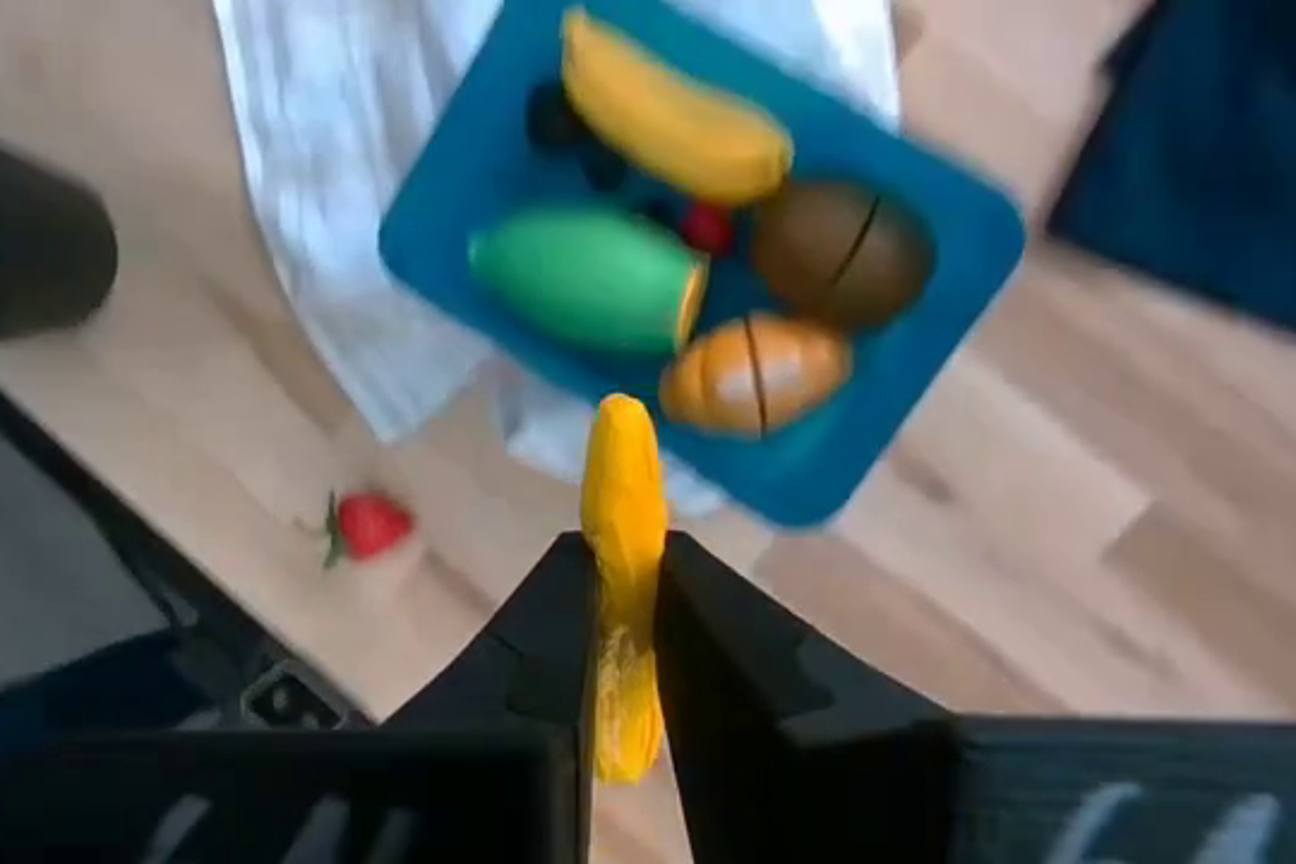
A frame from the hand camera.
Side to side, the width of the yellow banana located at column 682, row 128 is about 34 millimeters.
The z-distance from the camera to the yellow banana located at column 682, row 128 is 281 millimeters.
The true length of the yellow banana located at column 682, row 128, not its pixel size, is 92 millimeters.
